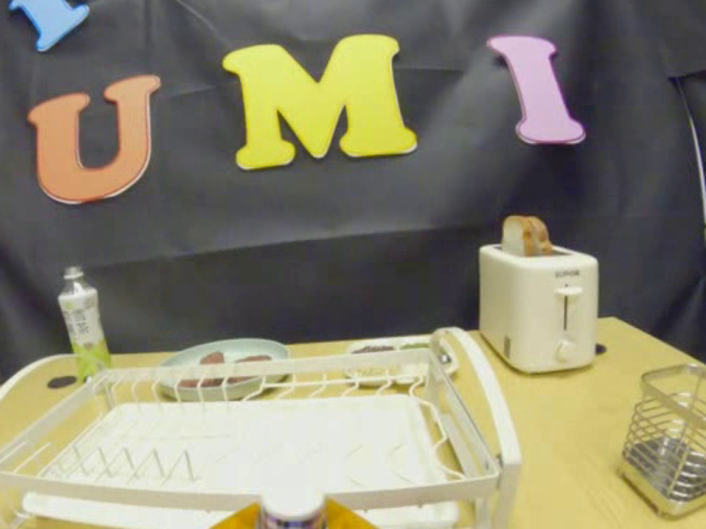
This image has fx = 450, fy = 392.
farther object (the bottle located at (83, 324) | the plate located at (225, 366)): bottle
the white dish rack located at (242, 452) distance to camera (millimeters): 382
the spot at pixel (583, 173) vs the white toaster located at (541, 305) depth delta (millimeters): 325
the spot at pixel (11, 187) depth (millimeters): 767
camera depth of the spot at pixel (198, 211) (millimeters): 821
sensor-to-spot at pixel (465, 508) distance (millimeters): 280
